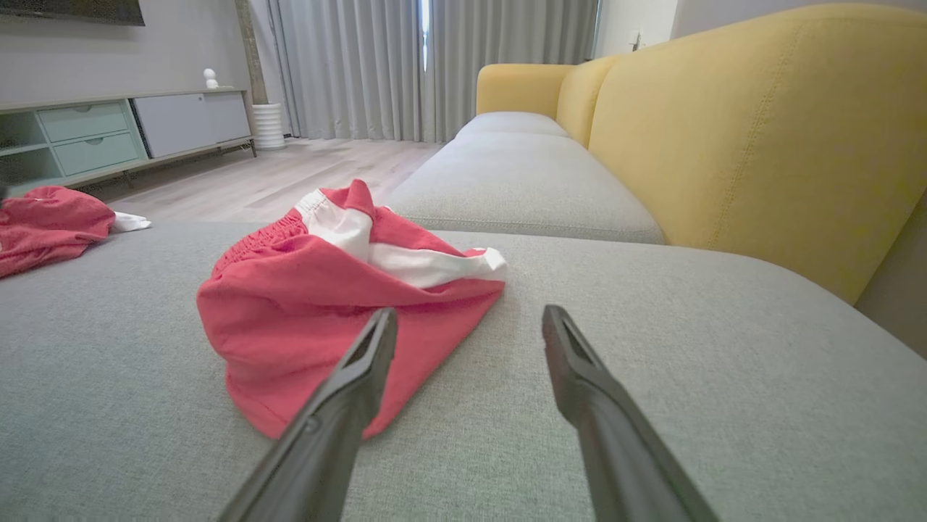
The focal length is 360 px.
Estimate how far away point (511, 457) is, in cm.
19.1
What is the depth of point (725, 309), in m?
0.316
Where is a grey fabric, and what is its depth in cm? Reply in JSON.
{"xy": [507, 182], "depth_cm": 73.2}
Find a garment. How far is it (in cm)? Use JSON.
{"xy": [342, 262], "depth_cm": 19.6}
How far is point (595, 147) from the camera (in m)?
1.349
